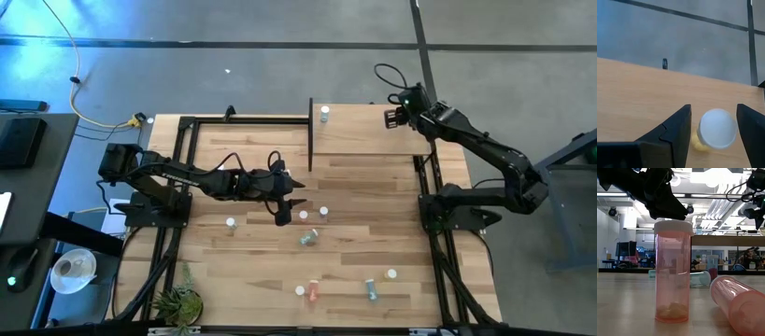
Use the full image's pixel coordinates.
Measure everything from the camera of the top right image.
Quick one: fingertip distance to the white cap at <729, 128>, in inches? About 0.6 inches straight-line.
